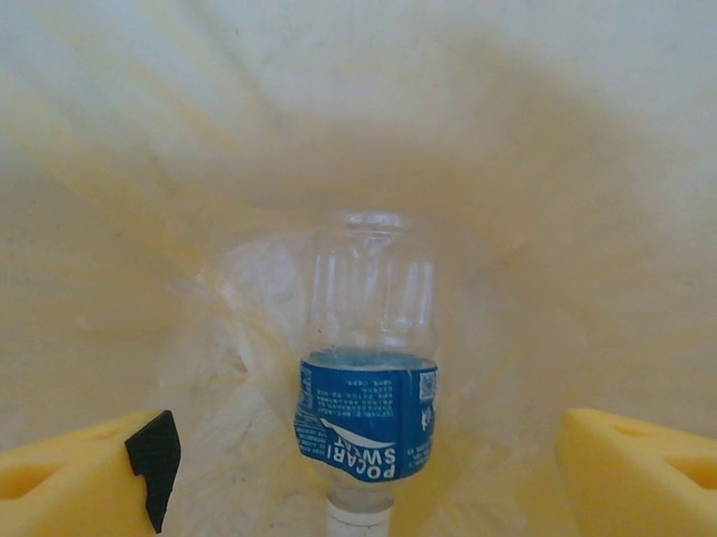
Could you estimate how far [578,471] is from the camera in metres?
0.086

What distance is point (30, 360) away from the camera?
0.208 m

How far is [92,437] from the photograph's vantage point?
7.8 centimetres

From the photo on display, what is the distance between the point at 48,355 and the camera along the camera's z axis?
0.211 metres

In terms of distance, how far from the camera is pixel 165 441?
0.299 ft

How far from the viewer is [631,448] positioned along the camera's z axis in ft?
0.234

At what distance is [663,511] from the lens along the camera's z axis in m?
0.062

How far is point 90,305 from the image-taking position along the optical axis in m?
0.213

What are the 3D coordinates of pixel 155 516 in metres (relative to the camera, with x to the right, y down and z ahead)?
(-0.040, 0.049, 0.086)

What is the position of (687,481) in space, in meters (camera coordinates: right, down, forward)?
(0.046, 0.030, 0.062)

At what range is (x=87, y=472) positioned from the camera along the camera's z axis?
67mm

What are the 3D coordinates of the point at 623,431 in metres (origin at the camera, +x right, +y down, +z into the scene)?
(0.048, 0.030, 0.079)
